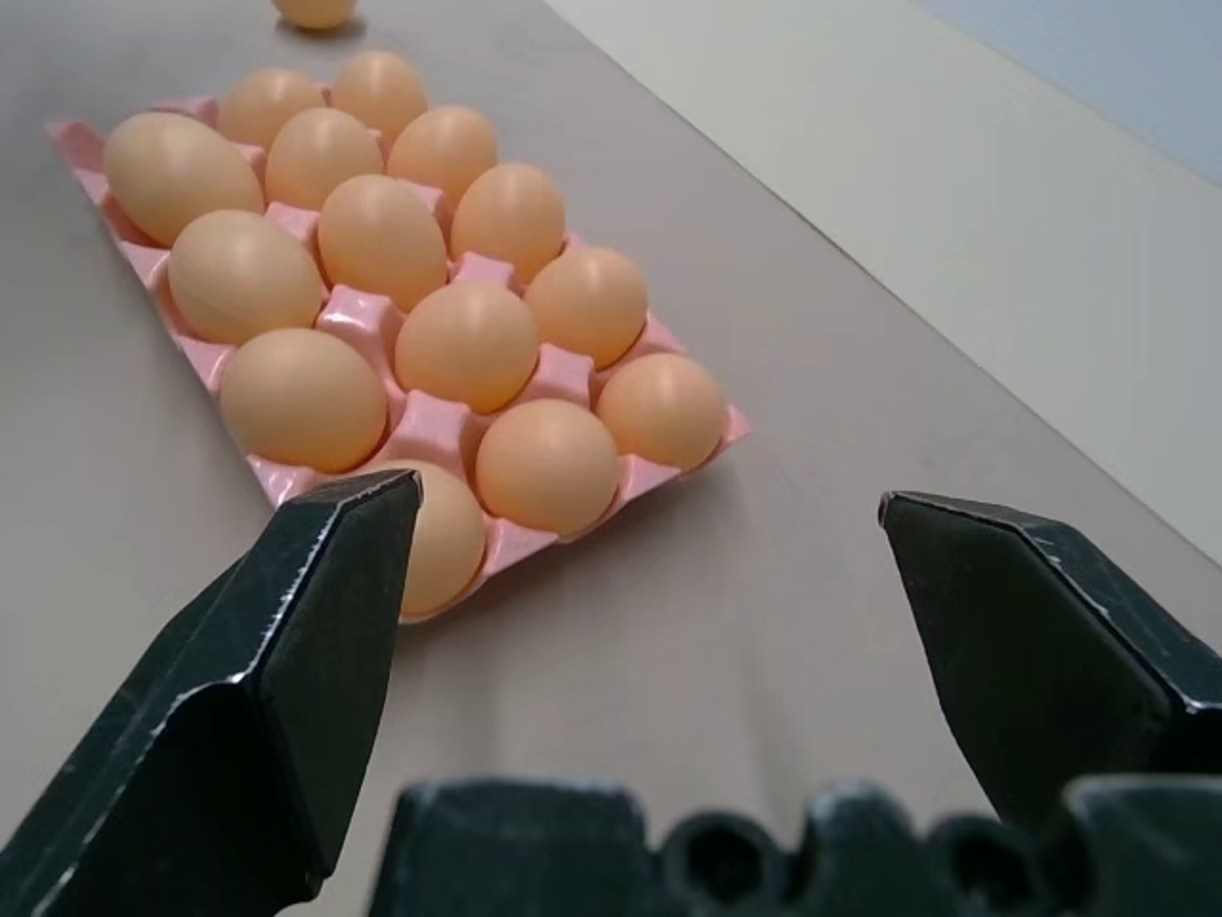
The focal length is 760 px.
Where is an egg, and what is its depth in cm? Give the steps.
Pixel: (172, 170)
Edge pixels: (113, 193), (238, 150)
Size in the image = sqrt((238 - 113)**2 + (193 - 150)**2) = 132 px
True size ~ 4.0 cm
Depth = focal length * true size / size in the image = 760 * 4.0 / 132 = 23.0 cm
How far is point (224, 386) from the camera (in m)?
0.20
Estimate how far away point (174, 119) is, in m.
0.24
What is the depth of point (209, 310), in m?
0.21
